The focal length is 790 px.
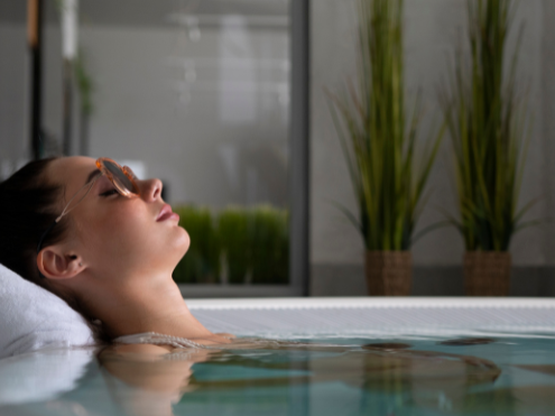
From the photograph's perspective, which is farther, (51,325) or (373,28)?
(373,28)

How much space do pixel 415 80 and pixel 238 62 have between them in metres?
0.90

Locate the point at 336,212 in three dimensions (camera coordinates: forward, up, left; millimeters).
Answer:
(3850, -22, -289)

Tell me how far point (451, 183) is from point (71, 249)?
2.74 meters

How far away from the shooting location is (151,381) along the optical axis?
829 mm

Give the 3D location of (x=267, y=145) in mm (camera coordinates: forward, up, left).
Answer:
(4023, 319, 51)

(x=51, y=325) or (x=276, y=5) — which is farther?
(x=276, y=5)

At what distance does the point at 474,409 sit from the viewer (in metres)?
0.71

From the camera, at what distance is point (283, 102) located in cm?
401

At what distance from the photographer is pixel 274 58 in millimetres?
4018

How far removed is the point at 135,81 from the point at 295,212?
3.40ft

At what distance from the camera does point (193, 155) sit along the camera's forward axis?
4000 mm

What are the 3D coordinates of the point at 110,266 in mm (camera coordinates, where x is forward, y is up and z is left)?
(1346, -99, 284)

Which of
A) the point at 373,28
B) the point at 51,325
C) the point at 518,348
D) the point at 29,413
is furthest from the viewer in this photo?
the point at 373,28

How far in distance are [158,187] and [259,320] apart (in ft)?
2.18

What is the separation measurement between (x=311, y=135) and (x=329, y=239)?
0.52 m

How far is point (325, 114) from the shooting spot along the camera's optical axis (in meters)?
3.84

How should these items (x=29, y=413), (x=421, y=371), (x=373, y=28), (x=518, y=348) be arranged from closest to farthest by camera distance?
1. (x=29, y=413)
2. (x=421, y=371)
3. (x=518, y=348)
4. (x=373, y=28)

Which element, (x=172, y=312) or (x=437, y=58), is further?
(x=437, y=58)

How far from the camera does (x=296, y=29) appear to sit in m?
3.98

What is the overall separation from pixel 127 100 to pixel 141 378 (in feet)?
10.7

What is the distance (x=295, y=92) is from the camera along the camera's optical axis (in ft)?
13.1

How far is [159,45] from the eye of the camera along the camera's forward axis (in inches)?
157
